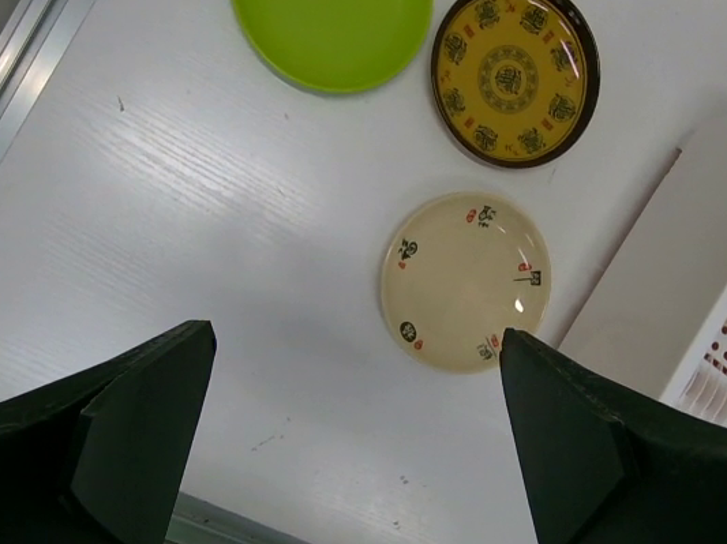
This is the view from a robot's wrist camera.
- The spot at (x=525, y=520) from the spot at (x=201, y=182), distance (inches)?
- ~16.5 in
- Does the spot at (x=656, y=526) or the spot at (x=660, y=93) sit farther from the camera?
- the spot at (x=660, y=93)
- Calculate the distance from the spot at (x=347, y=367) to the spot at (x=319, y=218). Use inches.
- ~4.9 in
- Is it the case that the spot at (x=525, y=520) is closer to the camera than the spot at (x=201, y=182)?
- no
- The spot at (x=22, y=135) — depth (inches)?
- ~14.7 in
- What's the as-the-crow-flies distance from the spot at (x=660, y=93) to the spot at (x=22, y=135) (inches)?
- ~20.5 in
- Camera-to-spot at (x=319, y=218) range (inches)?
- ~16.7 in
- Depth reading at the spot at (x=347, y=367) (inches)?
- ~17.4 in
